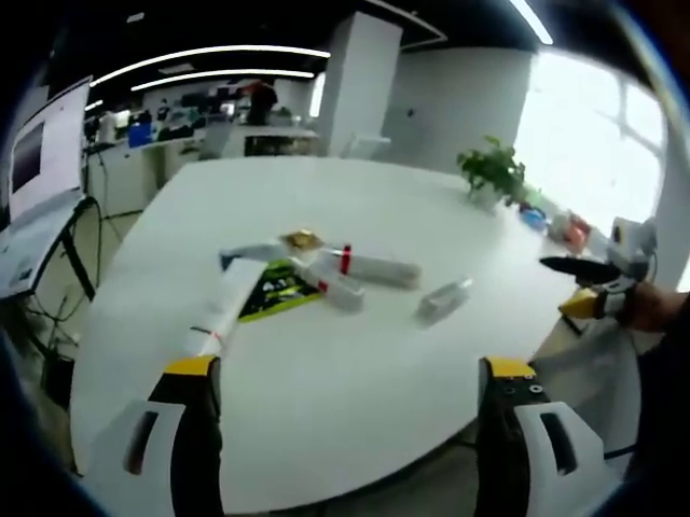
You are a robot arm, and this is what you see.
> How far from the camera would you say the green-and-black packet at (275,291) is?
A: 49.3 centimeters
B: 30.3 centimeters
B
> How far from the camera would you say the white round table at (356,420) is?
A: 63.1 centimeters
B: 33.9 centimeters
C: 18.2 centimeters
D: 9.8 centimeters
C
> How far from the camera would you say the potted plant at (494,170) is?
A: 81.5 centimeters
B: 124.8 centimeters
C: 53.2 centimeters
D: 191.0 centimeters
A
> How far from the camera would you say the long white tube at (221,307) is?
A: 7.5 centimeters
B: 24.0 centimeters
C: 13.4 centimeters
B
